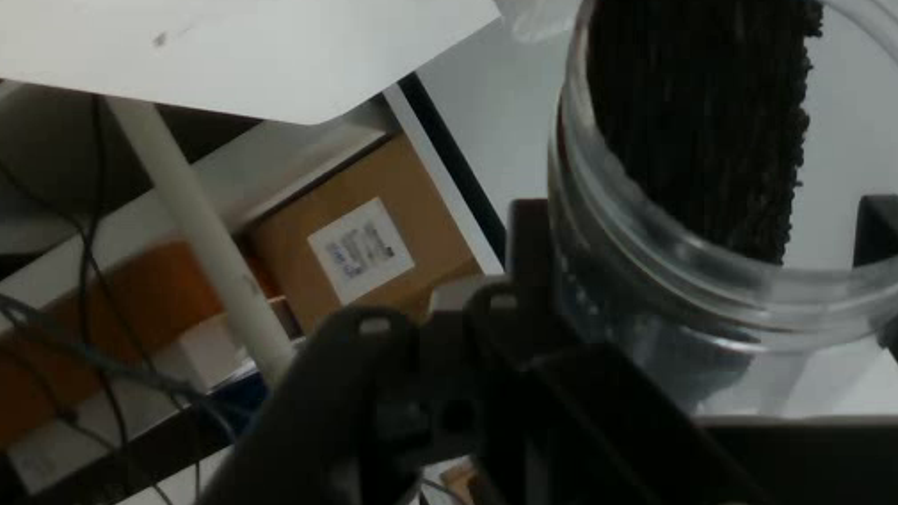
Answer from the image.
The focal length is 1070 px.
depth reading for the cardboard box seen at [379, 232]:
127.1 cm
